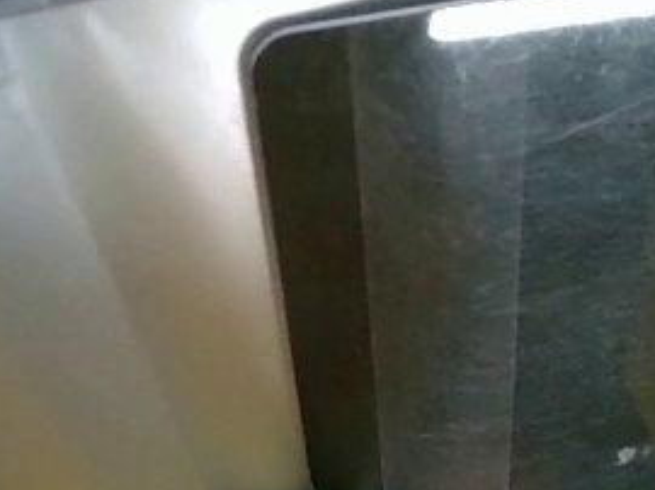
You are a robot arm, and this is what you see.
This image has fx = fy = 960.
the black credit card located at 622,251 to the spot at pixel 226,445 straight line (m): 0.038
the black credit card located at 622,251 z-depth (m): 0.081
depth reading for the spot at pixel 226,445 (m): 0.085
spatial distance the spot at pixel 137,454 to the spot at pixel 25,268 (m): 0.021
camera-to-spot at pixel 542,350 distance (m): 0.086
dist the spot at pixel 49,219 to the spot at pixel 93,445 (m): 0.021
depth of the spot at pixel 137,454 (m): 0.080
